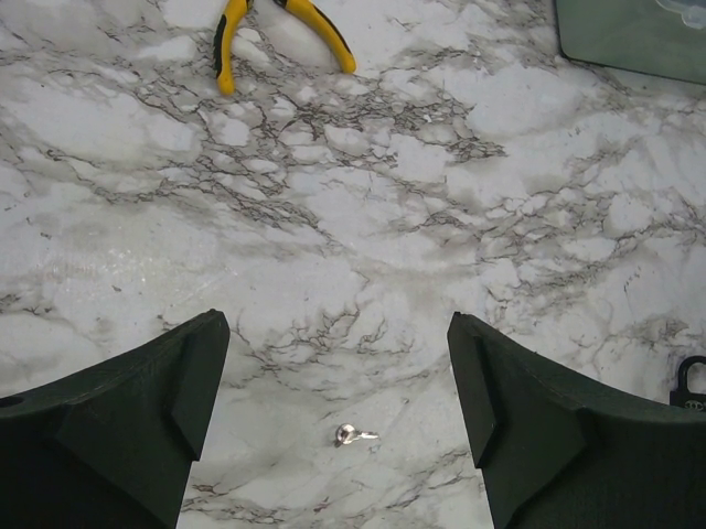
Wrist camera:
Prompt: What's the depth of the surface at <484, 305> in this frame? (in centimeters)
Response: approx. 39.6 cm

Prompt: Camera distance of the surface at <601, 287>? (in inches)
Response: approx. 17.8 in

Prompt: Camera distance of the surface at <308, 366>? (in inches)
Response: approx. 13.1 in

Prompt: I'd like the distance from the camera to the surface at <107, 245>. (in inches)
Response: approx. 11.4 in

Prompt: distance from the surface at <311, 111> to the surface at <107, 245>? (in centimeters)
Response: approx. 18.3 cm

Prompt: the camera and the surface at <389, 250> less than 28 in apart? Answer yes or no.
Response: yes

